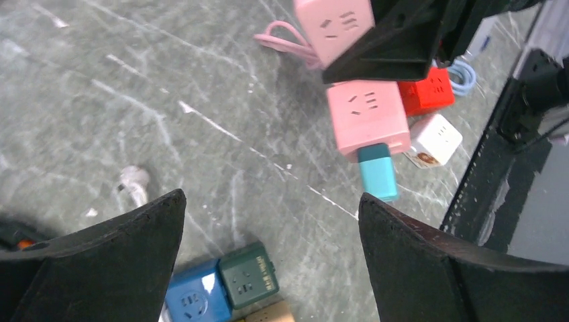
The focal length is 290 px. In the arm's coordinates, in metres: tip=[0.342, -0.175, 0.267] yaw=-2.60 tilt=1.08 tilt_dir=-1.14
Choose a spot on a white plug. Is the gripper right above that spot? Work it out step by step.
White plug: at (435, 137)
Going straight down, the gripper lands at: (242, 208)
Offset right in the image ≈ 0.265 m
Offset up in the image ≈ 0.103 m
Image right, in the arm's axes = (cos(yaw), sin(yaw)) = (cos(-2.60), sin(-2.60)) = (-0.857, -0.516)
Image up, in the arm's axes = (-sin(yaw), cos(yaw)) = (0.516, -0.857)
Move = offset right * image right + offset up * image up = 0.265 * (-0.857, -0.516) + 0.103 * (0.516, -0.857) = (-0.174, -0.225) m
Goal = tip + move = (0.342, -0.175) + (-0.174, -0.225) = (0.168, -0.400) m
Length of the move = sqrt((-0.174)^2 + (-0.225)^2) = 0.284 m
Lined up (within 0.02 m)? 0.284 >= 0.02, so no
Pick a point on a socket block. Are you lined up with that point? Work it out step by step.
Socket block: at (245, 265)
Going straight down, the gripper lands at: (242, 208)
Offset right in the image ≈ 0.003 m
Offset up in the image ≈ -0.066 m
Image right, in the arm's axes = (cos(yaw), sin(yaw)) = (cos(-2.60), sin(-2.60)) = (-0.857, -0.516)
Image up, in the arm's axes = (-sin(yaw), cos(yaw)) = (0.516, -0.857)
Move = offset right * image right + offset up * image up = 0.003 * (-0.857, -0.516) + (-0.066) * (0.516, -0.857) = (-0.037, 0.055) m
Goal = tip + move = (0.342, -0.175) + (-0.037, 0.055) = (0.305, -0.120) m
Length of the move = sqrt((-0.037)^2 + 0.055^2) = 0.066 m
Lined up (within 0.02 m)? 0.066 >= 0.02, so no
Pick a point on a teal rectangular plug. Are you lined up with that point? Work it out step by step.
Teal rectangular plug: at (374, 157)
Going straight down, the gripper lands at: (242, 208)
Offset right in the image ≈ 0.096 m
Offset up in the image ≈ 0.039 m
Image right, in the arm's axes = (cos(yaw), sin(yaw)) = (cos(-2.60), sin(-2.60)) = (-0.857, -0.516)
Image up, in the arm's axes = (-sin(yaw), cos(yaw)) = (0.516, -0.857)
Move = offset right * image right + offset up * image up = 0.096 * (-0.857, -0.516) + 0.039 * (0.516, -0.857) = (-0.062, -0.083) m
Goal = tip + move = (0.342, -0.175) + (-0.062, -0.083) = (0.280, -0.258) m
Length of the move = sqrt((-0.062)^2 + (-0.083)^2) = 0.104 m
Lined up (within 0.02 m)? 0.104 >= 0.02, so no
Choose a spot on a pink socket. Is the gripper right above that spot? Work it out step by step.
Pink socket: at (364, 100)
Going straight down, the gripper lands at: (242, 208)
Offset right in the image ≈ 0.088 m
Offset up in the image ≈ 0.087 m
Image right, in the arm's axes = (cos(yaw), sin(yaw)) = (cos(-2.60), sin(-2.60)) = (-0.857, -0.516)
Image up, in the arm's axes = (-sin(yaw), cos(yaw)) = (0.516, -0.857)
Move = offset right * image right + offset up * image up = 0.088 * (-0.857, -0.516) + 0.087 * (0.516, -0.857) = (-0.031, -0.120) m
Goal = tip + move = (0.342, -0.175) + (-0.031, -0.120) = (0.311, -0.295) m
Length of the move = sqrt((-0.031)^2 + (-0.120)^2) = 0.124 m
Lined up (within 0.02 m)? 0.124 >= 0.02, so no
